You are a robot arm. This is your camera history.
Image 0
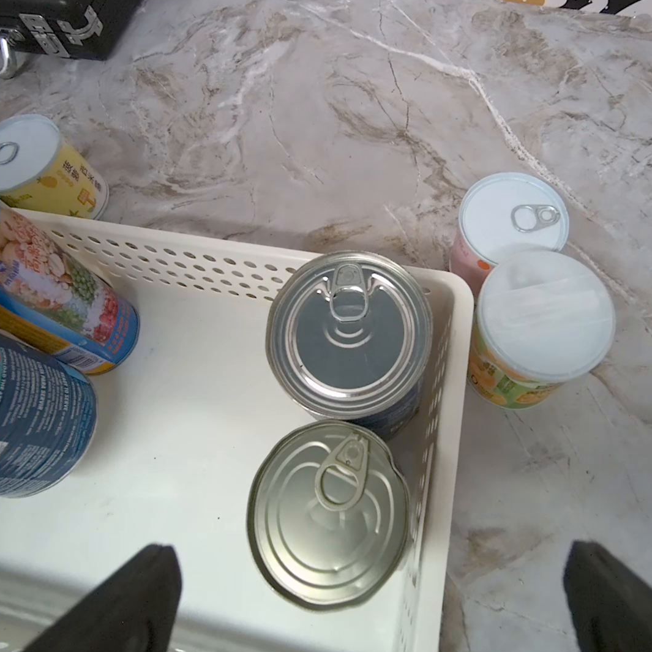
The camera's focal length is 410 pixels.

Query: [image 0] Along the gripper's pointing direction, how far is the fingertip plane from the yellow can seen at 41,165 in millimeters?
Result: around 283mm
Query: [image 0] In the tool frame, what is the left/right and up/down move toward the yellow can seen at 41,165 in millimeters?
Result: left: 268mm, up: 51mm
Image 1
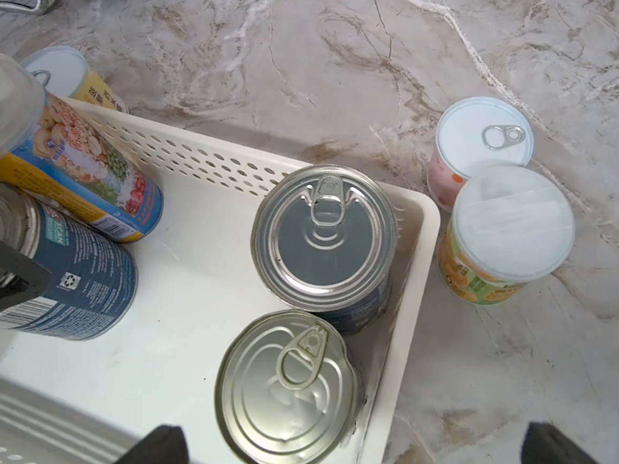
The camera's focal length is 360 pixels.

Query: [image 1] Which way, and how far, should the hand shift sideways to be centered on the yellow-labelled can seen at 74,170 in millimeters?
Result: left: 202mm
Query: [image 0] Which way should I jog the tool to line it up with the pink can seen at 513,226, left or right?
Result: right
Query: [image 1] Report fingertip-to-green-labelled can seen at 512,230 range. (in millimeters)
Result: around 175mm
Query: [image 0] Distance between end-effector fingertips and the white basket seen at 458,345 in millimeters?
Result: around 149mm
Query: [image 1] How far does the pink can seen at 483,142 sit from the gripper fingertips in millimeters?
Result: around 245mm
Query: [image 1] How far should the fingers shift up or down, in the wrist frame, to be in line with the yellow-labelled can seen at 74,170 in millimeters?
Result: up: 14mm
